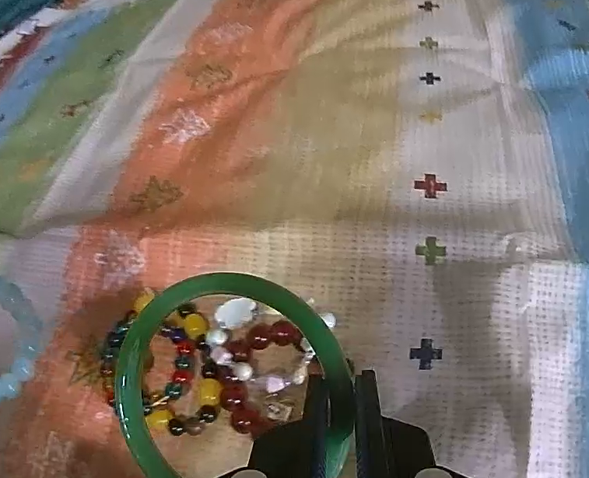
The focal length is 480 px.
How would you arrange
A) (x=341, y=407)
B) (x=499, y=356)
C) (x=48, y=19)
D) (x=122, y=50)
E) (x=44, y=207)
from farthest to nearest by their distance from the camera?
(x=48, y=19), (x=122, y=50), (x=44, y=207), (x=499, y=356), (x=341, y=407)

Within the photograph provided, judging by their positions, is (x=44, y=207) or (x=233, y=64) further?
(x=233, y=64)

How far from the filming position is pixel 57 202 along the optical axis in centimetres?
35.0

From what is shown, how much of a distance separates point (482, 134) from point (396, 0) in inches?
8.09

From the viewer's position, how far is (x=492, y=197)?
0.27m

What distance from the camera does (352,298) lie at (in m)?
0.25

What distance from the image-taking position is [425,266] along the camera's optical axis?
248 millimetres

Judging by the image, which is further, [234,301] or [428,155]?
[428,155]

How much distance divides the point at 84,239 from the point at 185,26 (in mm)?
282

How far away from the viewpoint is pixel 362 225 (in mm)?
268

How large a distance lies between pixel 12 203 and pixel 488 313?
1.228 feet

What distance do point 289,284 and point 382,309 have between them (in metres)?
0.05

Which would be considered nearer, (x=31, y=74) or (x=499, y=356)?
(x=499, y=356)

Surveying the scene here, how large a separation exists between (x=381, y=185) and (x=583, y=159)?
0.14 m

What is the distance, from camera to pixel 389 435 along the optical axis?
0.294 feet

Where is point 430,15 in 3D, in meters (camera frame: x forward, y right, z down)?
(0.404, 0.122, -0.214)

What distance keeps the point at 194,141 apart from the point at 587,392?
313 millimetres

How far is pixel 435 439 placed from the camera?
197 mm

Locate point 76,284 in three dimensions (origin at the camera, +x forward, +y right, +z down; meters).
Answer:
(0.296, -0.146, 0.027)

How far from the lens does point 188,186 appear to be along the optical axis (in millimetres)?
331

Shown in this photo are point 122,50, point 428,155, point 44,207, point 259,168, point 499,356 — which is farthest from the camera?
point 122,50

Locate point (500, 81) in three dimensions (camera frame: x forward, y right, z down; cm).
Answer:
(33.7, 15.8, -12.7)

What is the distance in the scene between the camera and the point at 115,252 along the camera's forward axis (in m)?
0.30
